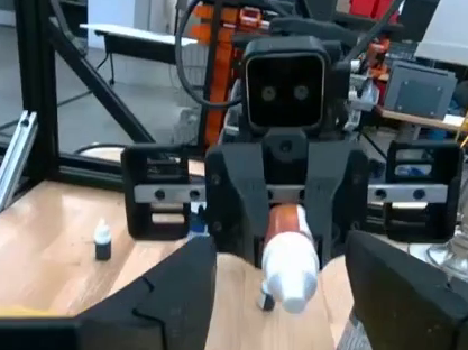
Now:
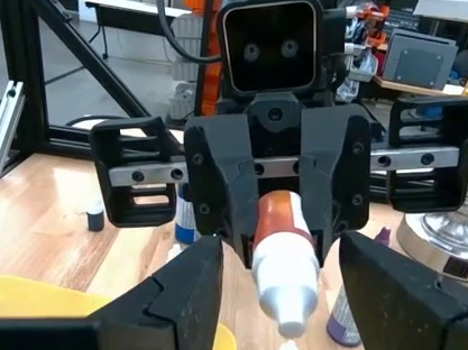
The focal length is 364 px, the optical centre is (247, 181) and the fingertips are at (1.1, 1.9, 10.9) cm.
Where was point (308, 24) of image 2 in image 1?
[317, 73]
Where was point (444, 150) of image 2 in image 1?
[435, 187]
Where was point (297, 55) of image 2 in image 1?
[308, 98]
